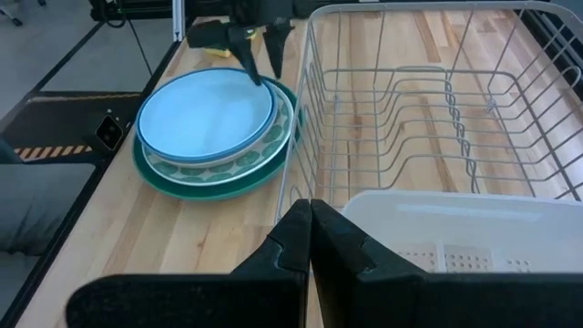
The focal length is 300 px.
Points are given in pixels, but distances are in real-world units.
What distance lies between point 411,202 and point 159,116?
34.9cm

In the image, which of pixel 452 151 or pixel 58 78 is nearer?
pixel 452 151

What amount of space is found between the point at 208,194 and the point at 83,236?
6.97 inches

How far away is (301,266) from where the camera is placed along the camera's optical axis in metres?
0.062

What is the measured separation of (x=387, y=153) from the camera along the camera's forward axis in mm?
423

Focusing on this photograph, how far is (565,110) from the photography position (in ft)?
1.449

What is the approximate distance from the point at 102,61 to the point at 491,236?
2.828 m

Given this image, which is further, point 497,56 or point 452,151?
point 497,56

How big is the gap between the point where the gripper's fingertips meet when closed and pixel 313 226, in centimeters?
2.4

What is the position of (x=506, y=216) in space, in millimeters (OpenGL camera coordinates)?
(177, -44, -242)

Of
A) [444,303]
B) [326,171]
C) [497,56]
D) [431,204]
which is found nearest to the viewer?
[444,303]

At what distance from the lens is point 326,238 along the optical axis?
0.252 ft

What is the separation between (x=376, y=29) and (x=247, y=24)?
1.152 feet

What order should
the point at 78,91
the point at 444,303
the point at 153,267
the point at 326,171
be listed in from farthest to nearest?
the point at 78,91
the point at 326,171
the point at 153,267
the point at 444,303

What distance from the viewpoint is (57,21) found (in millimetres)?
2922

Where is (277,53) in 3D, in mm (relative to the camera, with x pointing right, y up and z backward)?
(-21, 163, -442)

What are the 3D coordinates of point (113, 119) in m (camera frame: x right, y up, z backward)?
(-0.277, 0.066, -0.458)

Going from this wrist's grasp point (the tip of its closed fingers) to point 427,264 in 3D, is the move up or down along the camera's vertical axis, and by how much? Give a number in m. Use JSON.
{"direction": "down", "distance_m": 0.091}

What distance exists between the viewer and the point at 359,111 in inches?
18.88

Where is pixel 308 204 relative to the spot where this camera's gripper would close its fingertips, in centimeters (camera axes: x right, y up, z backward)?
(-0.5, 0.4, 0.9)

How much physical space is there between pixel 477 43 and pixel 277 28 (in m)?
0.411

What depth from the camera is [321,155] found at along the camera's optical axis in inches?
16.97

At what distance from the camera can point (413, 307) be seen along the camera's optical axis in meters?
0.037

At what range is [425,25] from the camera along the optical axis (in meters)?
0.623

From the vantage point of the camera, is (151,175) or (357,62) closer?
(151,175)

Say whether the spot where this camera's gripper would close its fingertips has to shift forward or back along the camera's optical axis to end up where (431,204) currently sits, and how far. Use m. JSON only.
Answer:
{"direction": "forward", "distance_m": 0.126}

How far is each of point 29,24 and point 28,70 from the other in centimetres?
98.6
